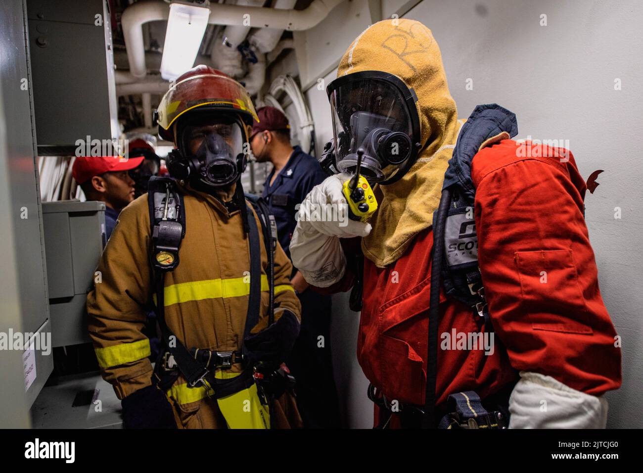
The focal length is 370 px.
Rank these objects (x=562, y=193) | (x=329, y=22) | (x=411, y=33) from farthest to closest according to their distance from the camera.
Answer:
(x=329, y=22) > (x=411, y=33) > (x=562, y=193)

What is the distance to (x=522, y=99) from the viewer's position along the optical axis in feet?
4.92

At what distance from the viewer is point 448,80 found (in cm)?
191

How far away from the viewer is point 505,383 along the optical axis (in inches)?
41.3

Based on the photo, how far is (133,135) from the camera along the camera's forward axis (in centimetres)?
516

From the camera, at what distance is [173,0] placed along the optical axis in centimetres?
267

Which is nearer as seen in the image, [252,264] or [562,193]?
[562,193]

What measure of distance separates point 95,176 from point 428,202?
273 centimetres

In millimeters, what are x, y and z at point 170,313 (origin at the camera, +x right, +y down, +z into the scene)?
(-669, 342, 1634)

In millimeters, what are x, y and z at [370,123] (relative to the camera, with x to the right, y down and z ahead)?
(171, -392, 1281)

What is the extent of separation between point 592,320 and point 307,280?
0.97m

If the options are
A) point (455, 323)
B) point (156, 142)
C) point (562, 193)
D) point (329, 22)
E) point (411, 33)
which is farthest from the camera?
point (156, 142)

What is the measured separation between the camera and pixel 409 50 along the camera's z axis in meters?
1.30

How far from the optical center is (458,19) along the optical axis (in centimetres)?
181

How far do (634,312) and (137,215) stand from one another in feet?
6.26

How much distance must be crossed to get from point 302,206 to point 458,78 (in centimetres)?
113

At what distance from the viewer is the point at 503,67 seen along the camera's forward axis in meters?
1.58

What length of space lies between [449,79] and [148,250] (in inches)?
66.9

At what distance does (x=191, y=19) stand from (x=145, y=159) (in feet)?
6.04

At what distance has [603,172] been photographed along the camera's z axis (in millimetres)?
1215

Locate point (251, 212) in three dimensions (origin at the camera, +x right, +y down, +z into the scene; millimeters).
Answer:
(-374, -125, 1949)

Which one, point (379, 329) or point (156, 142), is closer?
point (379, 329)

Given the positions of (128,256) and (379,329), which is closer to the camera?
(379,329)
